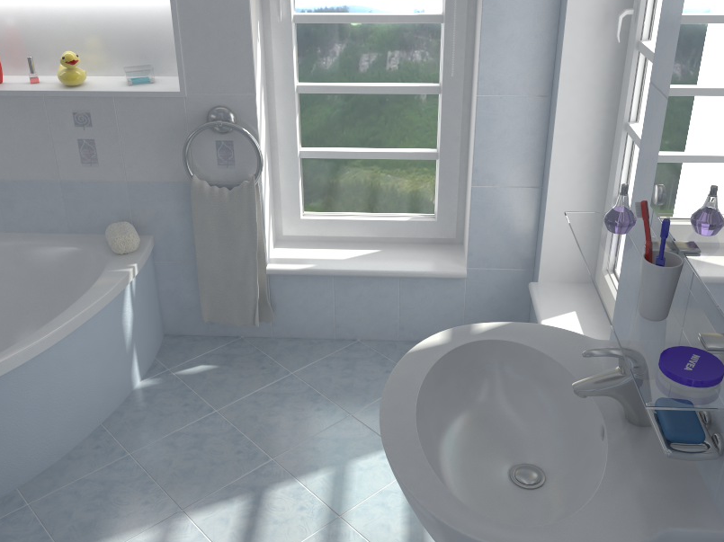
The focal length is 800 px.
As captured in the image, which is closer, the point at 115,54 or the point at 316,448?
the point at 316,448

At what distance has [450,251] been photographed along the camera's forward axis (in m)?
3.14

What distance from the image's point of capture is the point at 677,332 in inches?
47.0

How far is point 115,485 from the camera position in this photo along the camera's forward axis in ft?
8.16

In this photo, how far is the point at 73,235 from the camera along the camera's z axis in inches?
119

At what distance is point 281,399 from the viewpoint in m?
2.86

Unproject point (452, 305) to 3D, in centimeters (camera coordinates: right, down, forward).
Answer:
(35, 13, 310)

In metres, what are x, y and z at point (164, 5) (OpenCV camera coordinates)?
(-0.70, -0.94, 2.81)

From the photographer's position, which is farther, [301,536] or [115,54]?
[115,54]

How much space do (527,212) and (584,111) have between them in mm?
442

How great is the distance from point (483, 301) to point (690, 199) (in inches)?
68.9

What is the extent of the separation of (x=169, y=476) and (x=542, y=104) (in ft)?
5.67

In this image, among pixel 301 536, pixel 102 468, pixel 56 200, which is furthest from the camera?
pixel 56 200

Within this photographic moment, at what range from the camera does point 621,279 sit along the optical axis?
1.34m

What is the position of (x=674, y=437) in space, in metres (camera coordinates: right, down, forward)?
(0.47, 0.25, 1.21)

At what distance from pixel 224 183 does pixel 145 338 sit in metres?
0.65

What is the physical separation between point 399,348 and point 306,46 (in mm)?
1203

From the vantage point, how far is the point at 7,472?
7.98 feet

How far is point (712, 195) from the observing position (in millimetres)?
1250

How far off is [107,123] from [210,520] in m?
1.42

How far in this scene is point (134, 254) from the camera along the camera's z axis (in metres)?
2.89

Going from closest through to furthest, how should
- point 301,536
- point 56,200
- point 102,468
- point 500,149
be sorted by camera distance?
point 301,536
point 102,468
point 500,149
point 56,200
